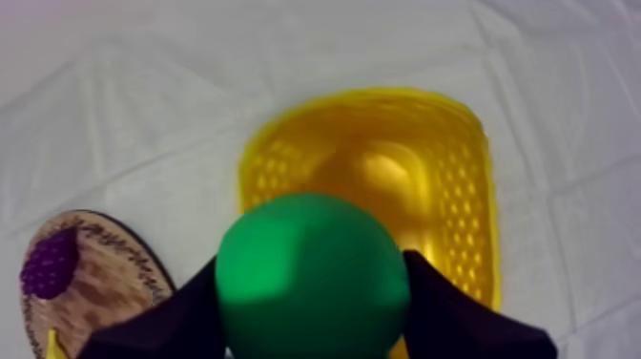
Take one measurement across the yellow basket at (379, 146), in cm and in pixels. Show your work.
Actual size ≈ 16.8 cm
Edges: (268, 124), (495, 212)
Apparent size = sqrt((495 - 268)^2 + (212 - 124)^2) = 243 px
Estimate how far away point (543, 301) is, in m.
0.321
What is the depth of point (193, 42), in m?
0.373
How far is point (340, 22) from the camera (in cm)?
35.7
